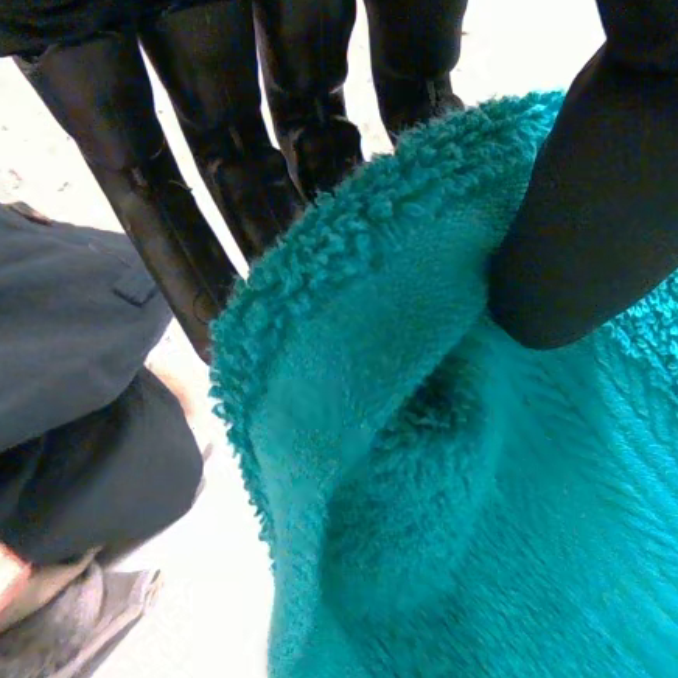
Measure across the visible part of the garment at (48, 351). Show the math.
Real span ~ 13.5 cm
Opposite edges: (48, 226), (48, 563)
Span in the image = 563 - 226 = 337 px
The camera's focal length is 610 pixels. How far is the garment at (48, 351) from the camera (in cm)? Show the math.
Depth = focal length * real span / span in the image = 610 * 13.5 / 337 = 24.4 cm
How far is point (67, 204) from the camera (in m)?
0.491
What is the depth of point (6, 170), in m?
0.468
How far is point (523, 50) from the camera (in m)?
0.609
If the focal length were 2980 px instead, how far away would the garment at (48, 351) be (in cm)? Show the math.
Depth = focal length * real span / span in the image = 2980 * 13.5 / 337 = 119.4 cm
